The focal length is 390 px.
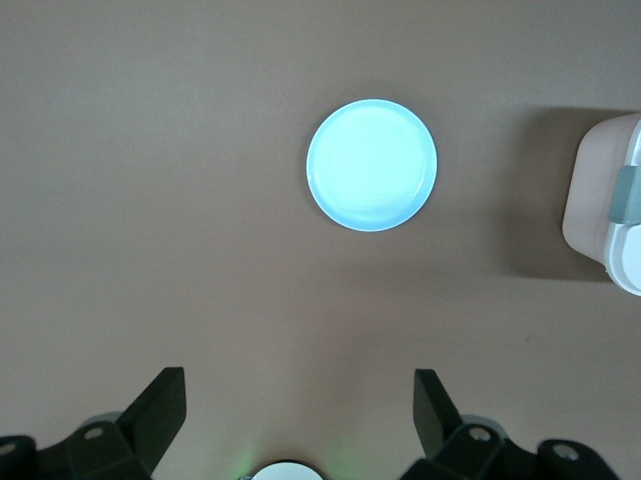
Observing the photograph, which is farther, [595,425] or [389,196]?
[595,425]

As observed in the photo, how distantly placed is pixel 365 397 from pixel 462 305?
22.5cm

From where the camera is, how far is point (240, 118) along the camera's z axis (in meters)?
0.553

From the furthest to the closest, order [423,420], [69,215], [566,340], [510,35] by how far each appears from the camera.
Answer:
[566,340]
[69,215]
[510,35]
[423,420]

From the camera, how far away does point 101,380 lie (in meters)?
0.647

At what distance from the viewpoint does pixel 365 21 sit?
0.525 meters

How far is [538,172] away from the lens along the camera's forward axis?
0.572m

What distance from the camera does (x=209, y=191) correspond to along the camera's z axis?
0.576 m

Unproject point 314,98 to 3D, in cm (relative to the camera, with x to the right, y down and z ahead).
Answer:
(-1.2, -20.7, 54.7)

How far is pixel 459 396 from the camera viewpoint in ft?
2.157

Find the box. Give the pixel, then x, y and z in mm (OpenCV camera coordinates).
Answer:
(606,204), at (348, -49, 473)

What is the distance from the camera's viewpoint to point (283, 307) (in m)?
0.619

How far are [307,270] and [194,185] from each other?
21.2 centimetres

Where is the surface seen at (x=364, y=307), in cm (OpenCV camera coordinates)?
(6.4, 10.1, 62.0)

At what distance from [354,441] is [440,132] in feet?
1.751

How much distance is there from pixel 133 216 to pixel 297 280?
267 mm

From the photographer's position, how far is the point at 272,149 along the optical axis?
22.17 inches

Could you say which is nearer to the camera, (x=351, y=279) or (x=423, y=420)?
(x=423, y=420)
